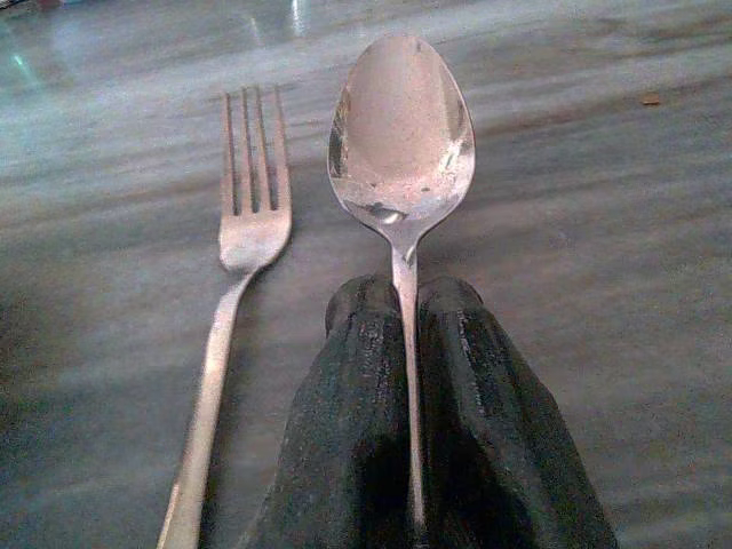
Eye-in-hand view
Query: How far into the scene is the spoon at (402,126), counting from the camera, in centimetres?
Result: approximately 12.5 centimetres
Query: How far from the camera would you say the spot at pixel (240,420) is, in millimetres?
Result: approximately 97 millimetres
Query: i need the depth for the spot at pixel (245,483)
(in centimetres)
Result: approximately 8.8 centimetres
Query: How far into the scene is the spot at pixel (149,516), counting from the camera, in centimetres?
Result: approximately 8.6 centimetres
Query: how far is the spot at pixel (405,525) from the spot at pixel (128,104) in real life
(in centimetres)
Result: approximately 23.3 centimetres
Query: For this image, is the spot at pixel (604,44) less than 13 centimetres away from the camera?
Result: no
